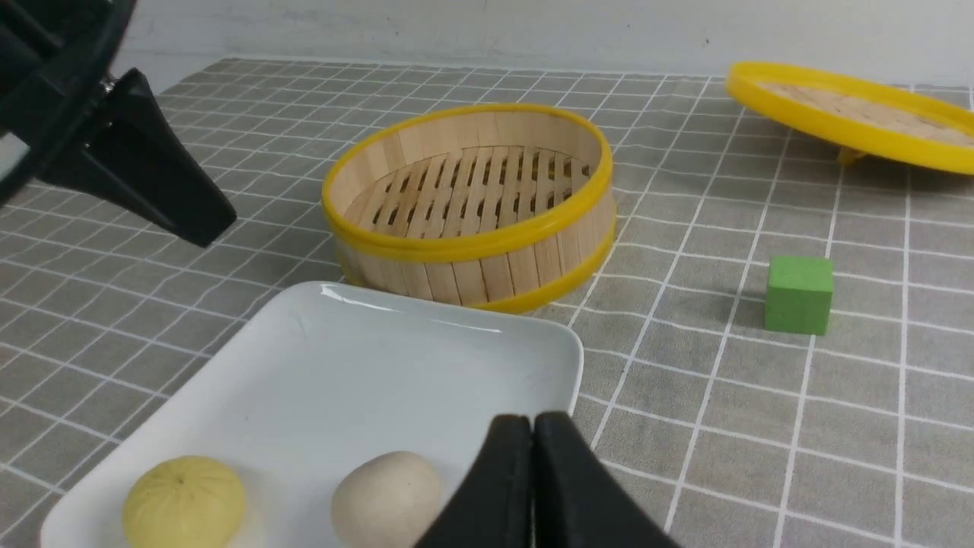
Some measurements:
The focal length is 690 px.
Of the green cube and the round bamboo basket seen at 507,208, the green cube is less tall.
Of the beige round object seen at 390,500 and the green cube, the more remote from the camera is the green cube.
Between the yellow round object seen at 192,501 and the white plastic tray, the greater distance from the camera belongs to the white plastic tray.
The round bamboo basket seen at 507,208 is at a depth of 53.1 centimeters.
